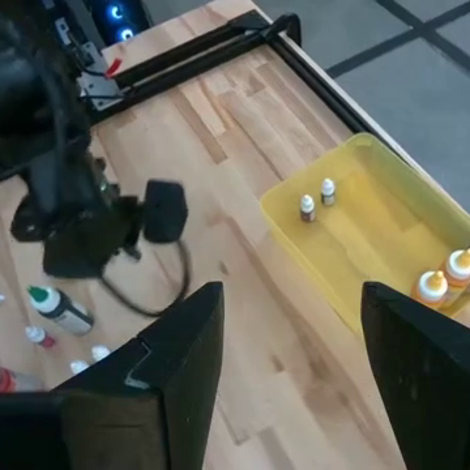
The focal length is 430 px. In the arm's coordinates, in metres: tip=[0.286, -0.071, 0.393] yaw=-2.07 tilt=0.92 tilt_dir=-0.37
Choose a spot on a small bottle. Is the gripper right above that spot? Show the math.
Small bottle: at (52, 304)
Spot straight below the gripper: (333, 445)
Gap right in the picture ≈ -0.298 m
Gap up in the picture ≈ 0.135 m
Picture right, in the arm's axes = (cos(yaw), sin(yaw)) = (cos(-2.07), sin(-2.07)) = (-0.479, -0.878)
Picture up, in the arm's axes = (-sin(yaw), cos(yaw)) = (0.878, -0.479)
Move = gap right × picture right + gap up × picture up = -0.298 × (-0.479, -0.878) + 0.135 × (0.878, -0.479) = (0.261, 0.197) m
Target = tip + move = (0.286, -0.071) + (0.261, 0.197) = (0.547, 0.126) m
Length of the move = √(0.261² + 0.197²) = 0.327 m
Lined up (within 0.02 m)? 0.327 ≥ 0.02, so no
